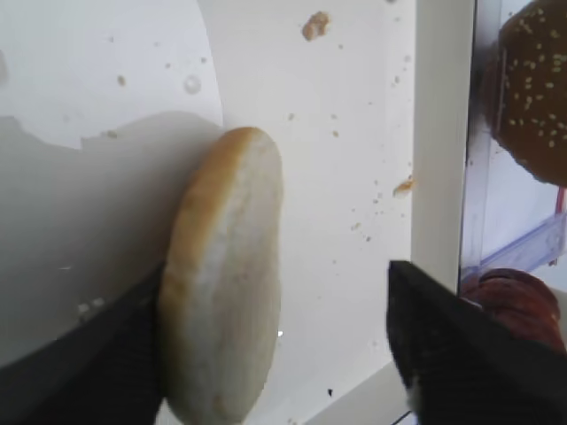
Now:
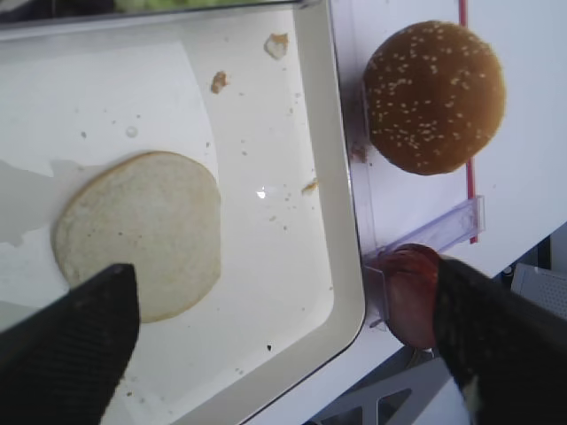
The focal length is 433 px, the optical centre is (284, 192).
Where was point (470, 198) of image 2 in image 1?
[559, 214]
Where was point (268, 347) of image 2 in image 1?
[329, 391]
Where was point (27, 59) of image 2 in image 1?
out of view
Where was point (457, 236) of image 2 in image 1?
[540, 257]
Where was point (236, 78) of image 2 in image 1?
[339, 23]
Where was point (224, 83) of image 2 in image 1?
[323, 29]
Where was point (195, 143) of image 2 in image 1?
[275, 113]
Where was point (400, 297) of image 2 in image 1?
hidden
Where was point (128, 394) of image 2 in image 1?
out of view
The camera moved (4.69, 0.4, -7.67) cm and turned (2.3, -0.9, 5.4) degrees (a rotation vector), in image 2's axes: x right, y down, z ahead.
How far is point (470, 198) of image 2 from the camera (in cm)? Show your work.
In image 1: (559, 214)
Lens distortion: small
Without the rotation = (559, 214) rotated by (-2.3, 0.9, -5.4) degrees = (571, 205)
Parallax in x = 571 - 470 = 101 px
Pixels from centre = 571 - 284 = 287 px
Depth = (focal length * move right - pixels from centre * move ahead) / parallax = (433 * 4.69 - 287 * (-7.67)) / 101 = (2030.77 - (-2201.29)) / 101 = 4232.06 / 101 = 41.9 cm
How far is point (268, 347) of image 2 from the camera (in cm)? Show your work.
In image 1: (329, 391)
Lens distortion: small
Without the rotation = (329, 391) rotated by (-2.3, 0.9, -5.4) degrees = (357, 407)
Parallax in x = 357 - 268 = 89 px
Pixels from centre = 357 - 284 = 73 px
Depth = (focal length * move right - pixels from centre * move ahead) / parallax = (433 * 4.69 - 73 * (-7.67)) / 89 = (2030.77 - (-559.91)) / 89 = 2590.68 / 89 = 29.1 cm
